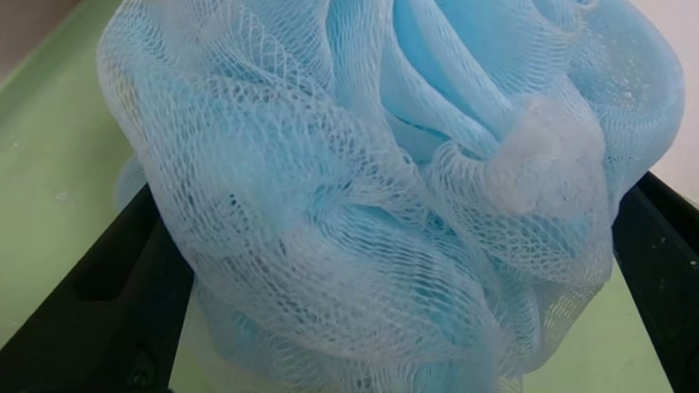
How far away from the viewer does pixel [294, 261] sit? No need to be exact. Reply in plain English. Pixel [294, 261] has a depth from the camera of 75 millimetres.
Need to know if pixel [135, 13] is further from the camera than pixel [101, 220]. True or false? false
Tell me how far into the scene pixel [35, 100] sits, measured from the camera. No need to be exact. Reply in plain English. From the viewpoint of this photo, pixel [35, 100] is 182 millimetres away.
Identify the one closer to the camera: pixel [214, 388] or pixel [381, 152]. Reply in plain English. Weighing pixel [214, 388] against pixel [381, 152] for camera distance, the nearer is pixel [381, 152].
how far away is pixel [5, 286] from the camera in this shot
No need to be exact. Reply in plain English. Pixel [5, 286] lies at roughly 168 millimetres from the camera.
